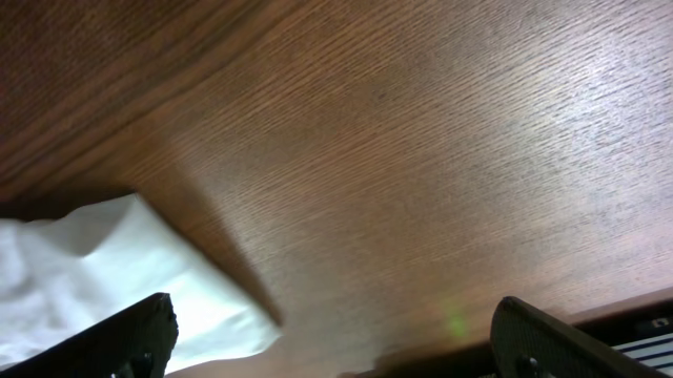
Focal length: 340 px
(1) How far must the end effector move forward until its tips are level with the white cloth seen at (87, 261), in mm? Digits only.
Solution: 133
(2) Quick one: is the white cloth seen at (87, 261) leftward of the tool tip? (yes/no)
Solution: yes
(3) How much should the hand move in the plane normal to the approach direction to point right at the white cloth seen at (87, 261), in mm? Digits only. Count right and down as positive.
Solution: -184, 84
